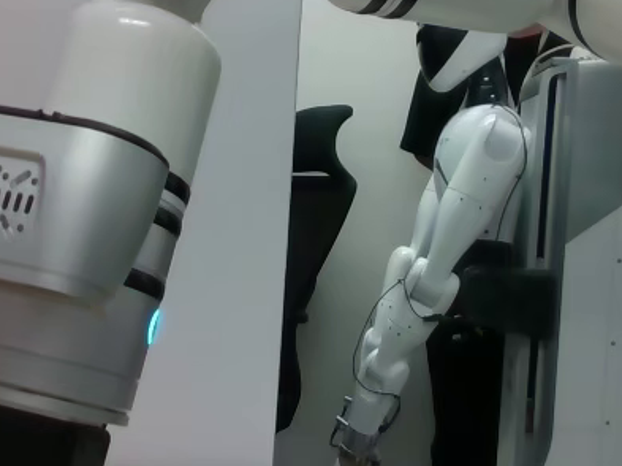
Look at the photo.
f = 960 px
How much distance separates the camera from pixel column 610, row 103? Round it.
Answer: Roughly 76 in from the viewpoint.
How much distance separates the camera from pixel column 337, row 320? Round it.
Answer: Roughly 100 in from the viewpoint.
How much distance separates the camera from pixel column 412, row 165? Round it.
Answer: Roughly 99 in from the viewpoint.
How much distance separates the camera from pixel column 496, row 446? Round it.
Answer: Roughly 88 in from the viewpoint.
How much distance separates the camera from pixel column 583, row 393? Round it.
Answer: Roughly 78 in from the viewpoint.
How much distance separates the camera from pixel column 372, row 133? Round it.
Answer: Roughly 99 in from the viewpoint.
